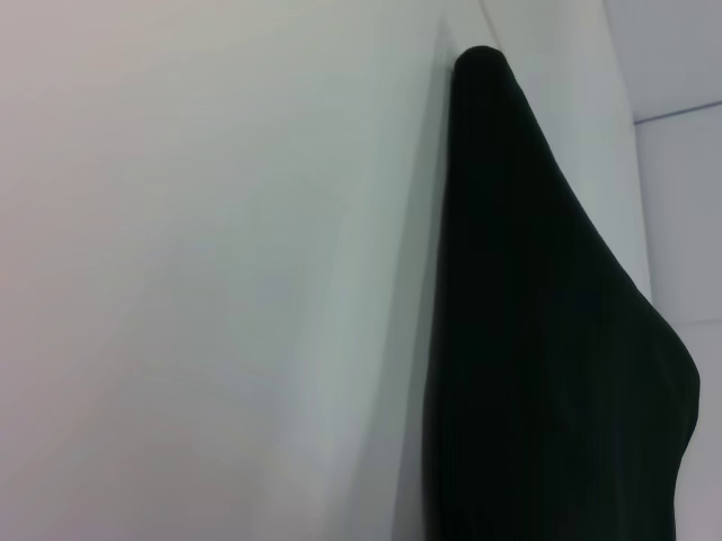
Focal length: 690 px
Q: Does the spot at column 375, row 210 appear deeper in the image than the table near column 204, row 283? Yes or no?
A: Yes.
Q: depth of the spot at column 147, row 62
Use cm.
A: 13.3cm.
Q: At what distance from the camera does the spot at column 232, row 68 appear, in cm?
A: 15.8cm.
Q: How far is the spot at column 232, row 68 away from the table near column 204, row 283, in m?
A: 0.053m.
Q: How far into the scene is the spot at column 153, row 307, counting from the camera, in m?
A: 0.124m.
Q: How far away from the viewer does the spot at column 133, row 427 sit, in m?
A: 0.115m.
